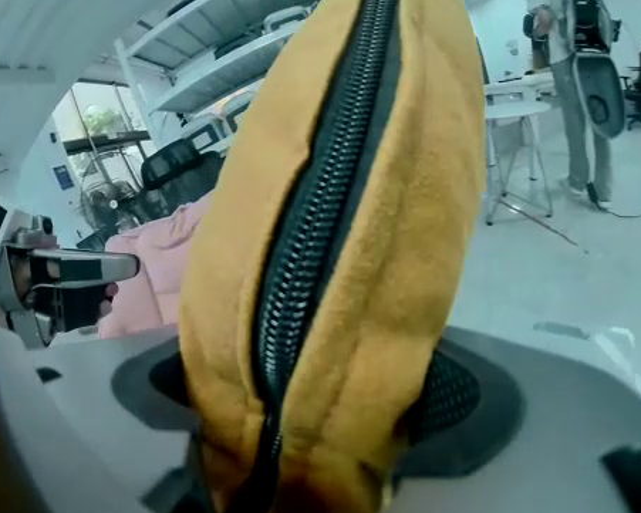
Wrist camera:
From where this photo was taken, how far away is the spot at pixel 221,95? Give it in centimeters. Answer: 132.9 centimeters
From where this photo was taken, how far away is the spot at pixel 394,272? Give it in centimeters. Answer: 6.5 centimeters
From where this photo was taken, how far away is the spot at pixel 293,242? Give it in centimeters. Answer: 6.7 centimeters
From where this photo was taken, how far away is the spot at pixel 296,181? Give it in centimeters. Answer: 6.6 centimeters
